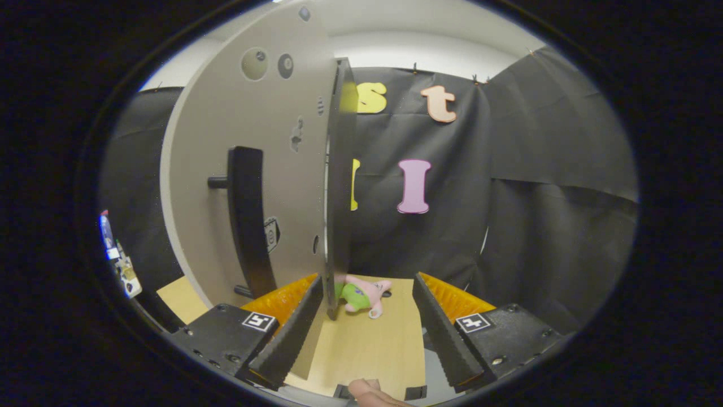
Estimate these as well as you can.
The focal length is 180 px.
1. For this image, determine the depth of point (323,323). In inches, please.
21.0 inches
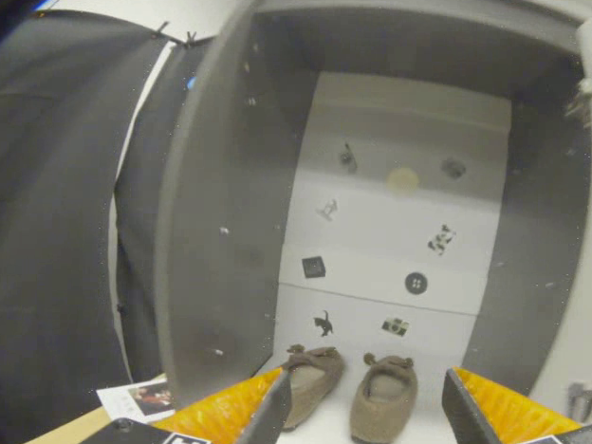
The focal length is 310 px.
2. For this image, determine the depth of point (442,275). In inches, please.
17.5 inches
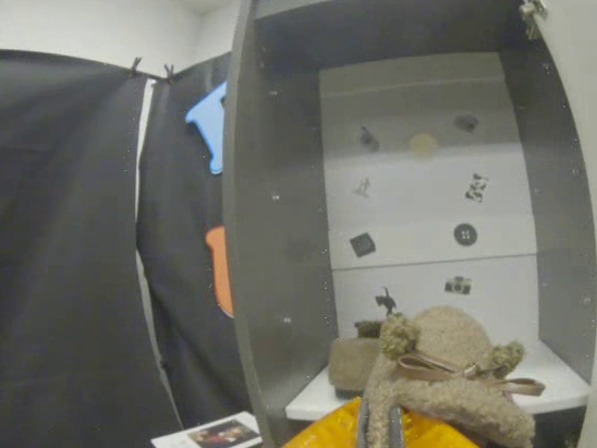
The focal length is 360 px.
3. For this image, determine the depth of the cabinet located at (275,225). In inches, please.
16.4 inches
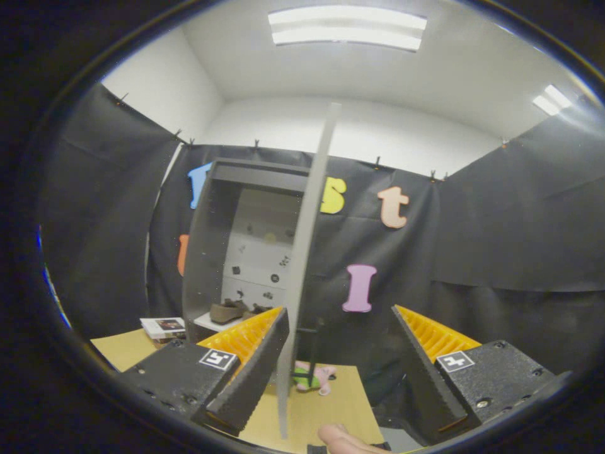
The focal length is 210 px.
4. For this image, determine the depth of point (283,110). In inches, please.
63.7 inches
